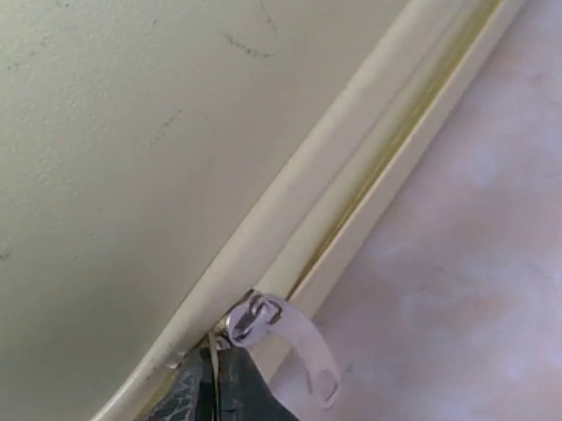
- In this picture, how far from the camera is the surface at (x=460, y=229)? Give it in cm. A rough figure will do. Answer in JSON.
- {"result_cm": 28}
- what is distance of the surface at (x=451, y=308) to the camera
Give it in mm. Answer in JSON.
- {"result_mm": 269}
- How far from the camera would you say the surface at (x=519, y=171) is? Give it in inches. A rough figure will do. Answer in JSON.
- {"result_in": 12}
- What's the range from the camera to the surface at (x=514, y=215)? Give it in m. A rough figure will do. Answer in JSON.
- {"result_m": 0.28}
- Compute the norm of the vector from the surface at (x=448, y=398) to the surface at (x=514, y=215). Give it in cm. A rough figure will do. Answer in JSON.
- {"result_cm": 9}
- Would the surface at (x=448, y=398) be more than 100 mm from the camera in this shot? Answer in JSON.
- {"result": true}
